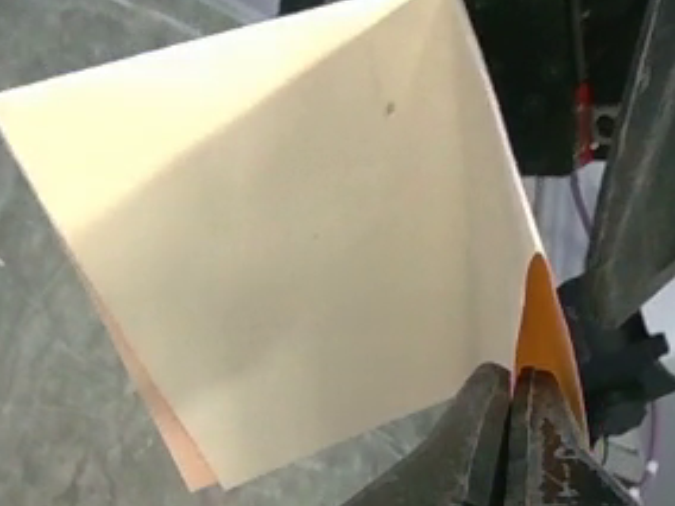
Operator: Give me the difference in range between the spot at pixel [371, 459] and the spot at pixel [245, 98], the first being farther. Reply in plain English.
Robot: The additional distance from the camera to the spot at pixel [371, 459], beyond the spot at pixel [245, 98], is 45.5 centimetres.
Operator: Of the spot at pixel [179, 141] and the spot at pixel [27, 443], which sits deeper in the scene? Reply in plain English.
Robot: Seen from the camera, of the spot at pixel [179, 141] and the spot at pixel [27, 443] the further one is the spot at pixel [27, 443].
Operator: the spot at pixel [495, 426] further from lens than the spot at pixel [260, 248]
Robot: no
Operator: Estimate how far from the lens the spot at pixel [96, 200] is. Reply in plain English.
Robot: From where the picture was taken, the spot at pixel [96, 200] is about 17.0 centimetres away.
